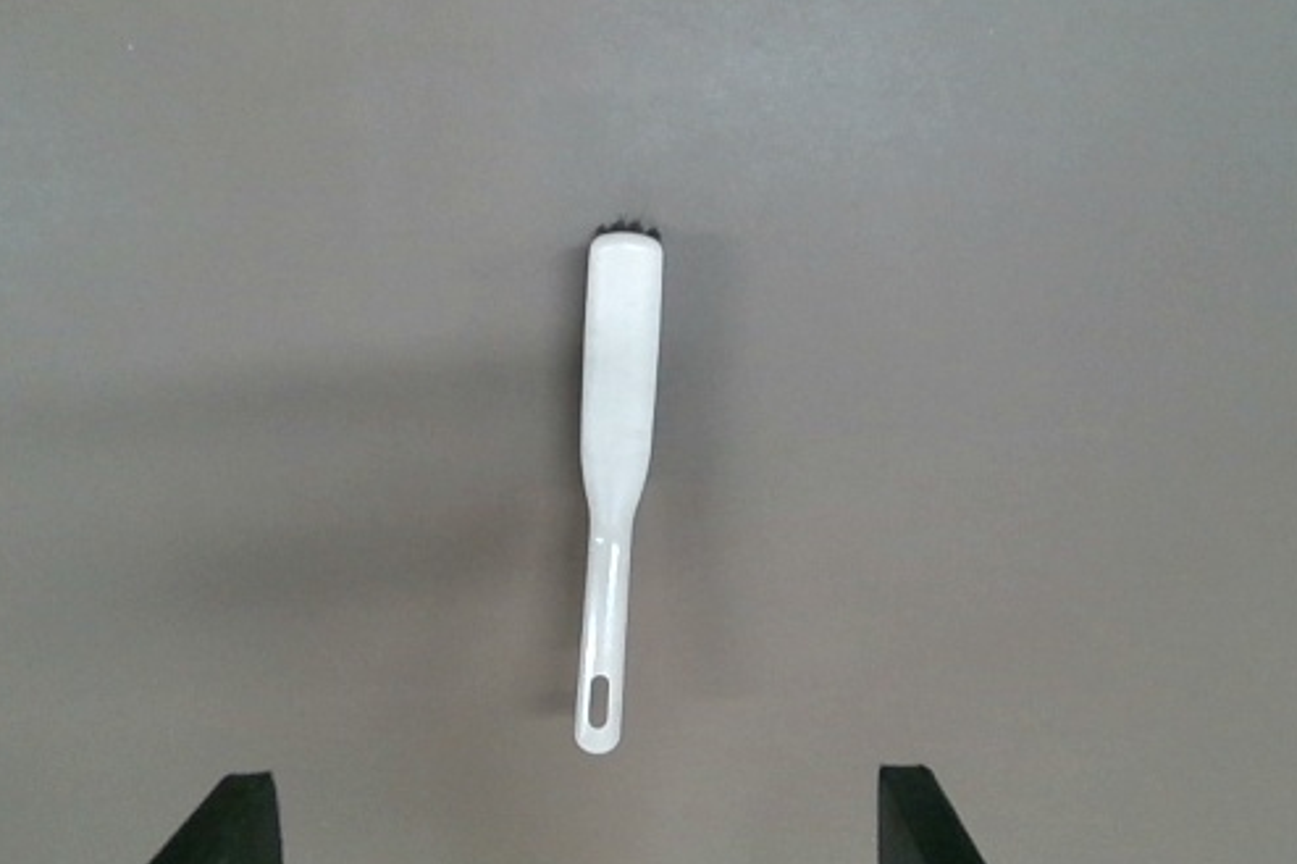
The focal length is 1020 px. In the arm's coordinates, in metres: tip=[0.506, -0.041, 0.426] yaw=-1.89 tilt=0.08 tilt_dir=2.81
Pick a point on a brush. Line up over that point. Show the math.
Brush: at (620, 387)
Going straight down, the gripper lands at: (619, 387)
Error right in the picture: about 0.001 m
Error up in the picture: about 0.000 m
Picture right, in the arm's axes = (cos(yaw), sin(yaw)) = (cos(-1.89), sin(-1.89)) = (-0.314, -0.949)
Picture up, in the arm's axes = (-sin(yaw), cos(yaw)) = (0.949, -0.314)
Move = error right * picture right + error up * picture up = 0.001 * (-0.314, -0.949) + 0.000 * (0.949, -0.314) = (0.000, -0.001) m
Goal = tip + move = (0.506, -0.041) + (0.000, -0.001) = (0.506, -0.042) m
Length of the move = sqrt(0.000^2 + (-0.001)^2) = 0.001 m
Lined up already (within 0.02 m)? 0.001 < 0.02, so yes
